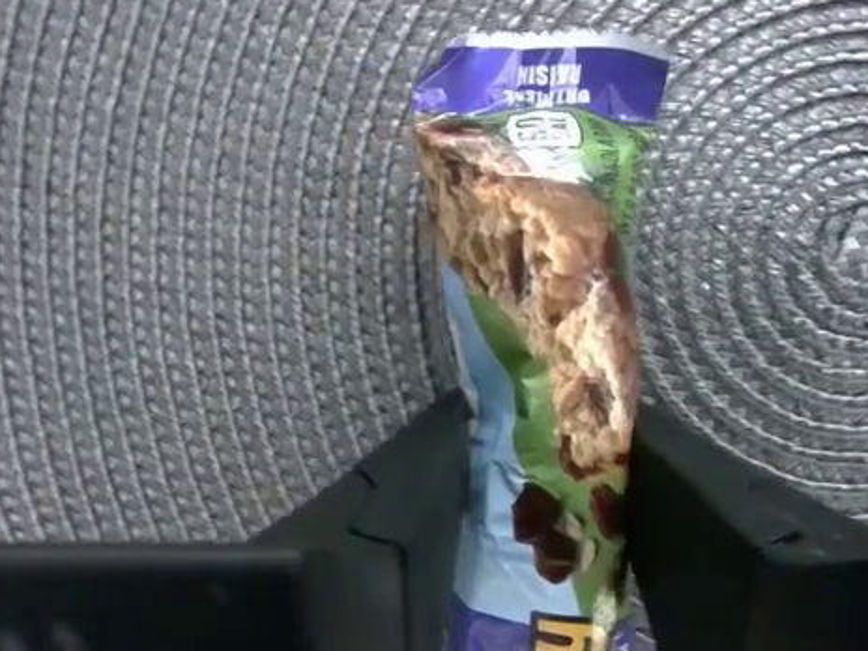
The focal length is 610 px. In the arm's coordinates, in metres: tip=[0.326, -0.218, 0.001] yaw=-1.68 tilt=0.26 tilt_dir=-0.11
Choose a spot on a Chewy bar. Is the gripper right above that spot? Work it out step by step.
Chewy bar: at (534, 101)
Going straight down, the gripper lands at: (547, 425)
Error right in the picture ≈ -0.003 m
Error up in the picture ≈ 0.052 m
Picture right, in the arm's axes = (cos(yaw), sin(yaw)) = (cos(-1.68), sin(-1.68)) = (-0.109, -0.994)
Picture up, in the arm's axes = (-sin(yaw), cos(yaw)) = (0.994, -0.109)
Move = error right * picture right + error up * picture up = -0.003 * (-0.109, -0.994) + 0.052 * (0.994, -0.109) = (0.052, -0.003) m
Target = tip + move = (0.326, -0.218) + (0.052, -0.003) = (0.378, -0.221) m
Length of the move = sqrt(0.052^2 + (-0.003)^2) = 0.052 m
Lined up (within 0.02 m)? 0.052 >= 0.02, so no
